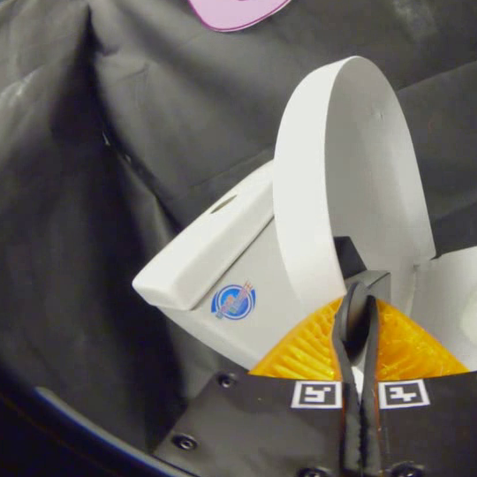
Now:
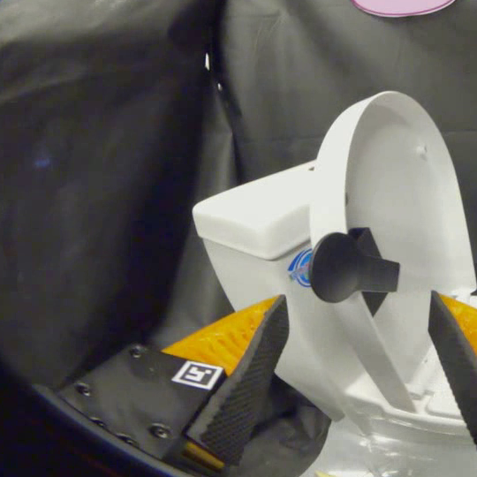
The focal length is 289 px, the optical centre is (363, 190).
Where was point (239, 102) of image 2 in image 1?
[147, 165]
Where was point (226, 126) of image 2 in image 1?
[147, 192]
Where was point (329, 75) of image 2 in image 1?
[216, 106]
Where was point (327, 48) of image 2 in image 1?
[200, 80]
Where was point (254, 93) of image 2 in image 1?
[158, 148]
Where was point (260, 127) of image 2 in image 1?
[175, 181]
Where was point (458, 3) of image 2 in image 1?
out of view
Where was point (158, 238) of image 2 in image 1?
[141, 315]
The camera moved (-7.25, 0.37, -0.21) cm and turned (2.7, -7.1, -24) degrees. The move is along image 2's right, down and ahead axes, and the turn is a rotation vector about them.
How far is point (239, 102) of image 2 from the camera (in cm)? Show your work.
In image 1: (147, 165)
Lens distortion: too large to triangulate
Estimated depth ~ 59.0 cm
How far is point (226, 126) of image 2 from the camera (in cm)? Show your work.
In image 1: (147, 192)
Lens distortion: too large to triangulate
Estimated depth ~ 58.0 cm
